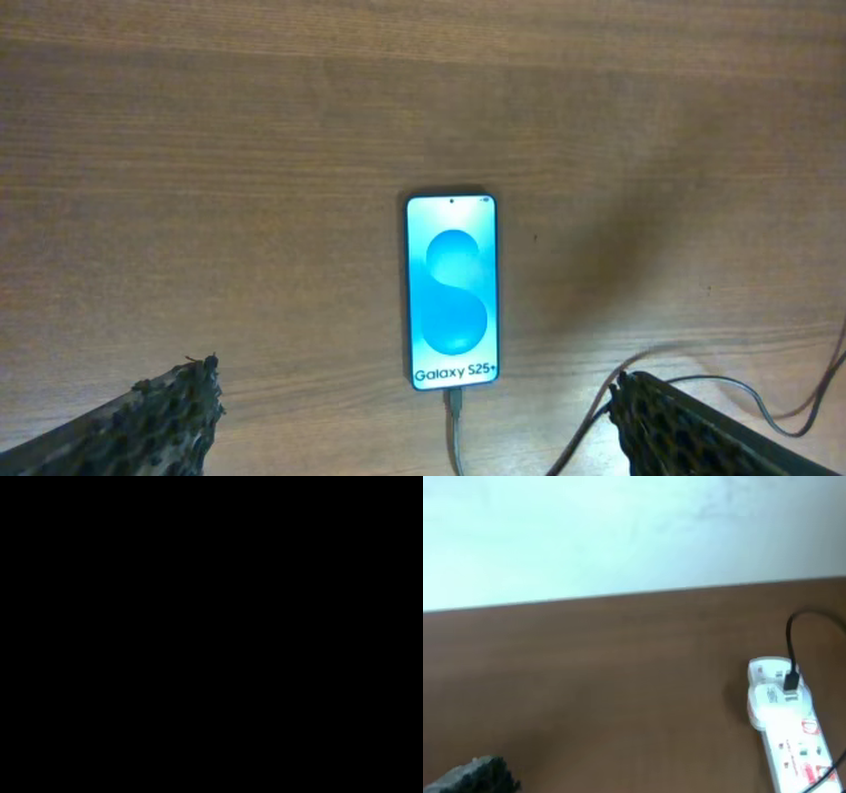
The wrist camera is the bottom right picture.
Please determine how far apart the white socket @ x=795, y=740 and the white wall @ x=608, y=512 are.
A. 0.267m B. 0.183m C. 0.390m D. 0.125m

C.

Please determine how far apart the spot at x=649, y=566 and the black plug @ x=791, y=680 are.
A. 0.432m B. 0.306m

B.

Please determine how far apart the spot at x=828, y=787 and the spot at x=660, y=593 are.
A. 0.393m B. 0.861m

A.

